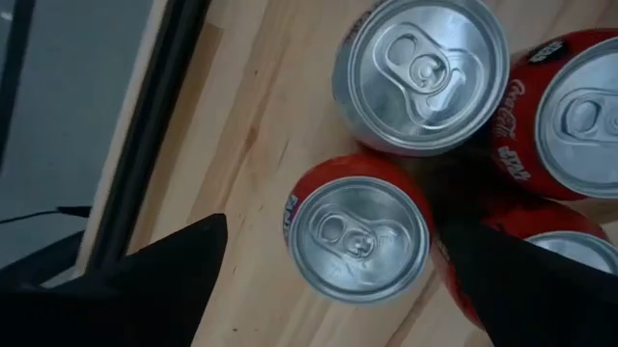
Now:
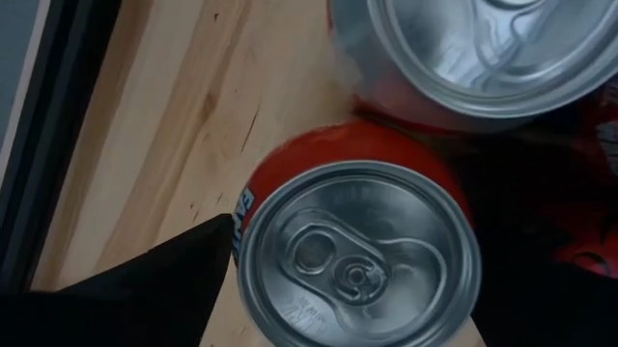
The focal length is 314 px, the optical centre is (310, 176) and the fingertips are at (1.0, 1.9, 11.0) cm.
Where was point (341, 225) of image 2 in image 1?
[347, 213]
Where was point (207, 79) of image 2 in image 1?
[250, 117]
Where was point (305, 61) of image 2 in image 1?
[321, 104]
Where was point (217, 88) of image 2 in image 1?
[257, 123]
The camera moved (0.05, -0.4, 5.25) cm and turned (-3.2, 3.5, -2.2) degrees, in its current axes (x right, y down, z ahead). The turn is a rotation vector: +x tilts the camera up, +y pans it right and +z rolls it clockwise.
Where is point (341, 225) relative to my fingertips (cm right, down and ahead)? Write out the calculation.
In image 1: (347, 213)
Lens distortion: small
Without the rotation = (347, 213) rotated by (3.2, -3.5, 2.2) degrees = (326, 196)
Parallax in y = 196 - 225 = -29 px
Pixels from centre = 196 - 176 = 20 px
Depth = (focal length * move down - pixels from centre * move ahead) / parallax = (314 * (-0.4) - 20 * 5.25) / (-29) = (-125.6 - 105) / (-29) = -230.6 / (-29) = 8.0 cm
Right of the camera = (x - centre x) * depth / focal length = (341 - 310) * 8.0 / 314 = 0.8 cm
Down from the camera = (y - centre y) * depth / focal length = (225 - 176) * 8.0 / 314 = 1.2 cm
Offset = (right, down, depth) - fingertips = (0.8, 1.2, 8.0) - (1.0, 1.9, 11.0) = (-0.2, -0.7, -3.0) cm
Would closing now pinch that exact spot? maybe
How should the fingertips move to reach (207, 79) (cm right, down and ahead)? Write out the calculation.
In image 1: (250, 117)
Lens distortion: small
Without the rotation = (250, 117) rotated by (3.2, -3.5, 2.2) degrees = (232, 95)
Parallax in x = 232 - 207 = 25 px
Pixels from centre = 232 - 310 = -78 px
Depth = (focal length * move right - pixels from centre * move ahead) / parallax = (314 * 0.05 - (-78) * 5.25) / 25 = (15.7 - (-409.5)) / 25 = 425.2 / 25 = 17.0 cm
Right of the camera = (x - centre x) * depth / focal length = (207 - 310) * 17.0 / 314 = -5.6 cm
Down from the camera = (y - centre y) * depth / focal length = (79 - 176) * 17.0 / 314 = -5.3 cm
Offset = (right, down, depth) - fingertips = (-5.6, -5.3, 17.0) - (1.0, 1.9, 11.0) = (-6.6, -7.2, 6.0) cm
Would closing now pinch that exact spot? no
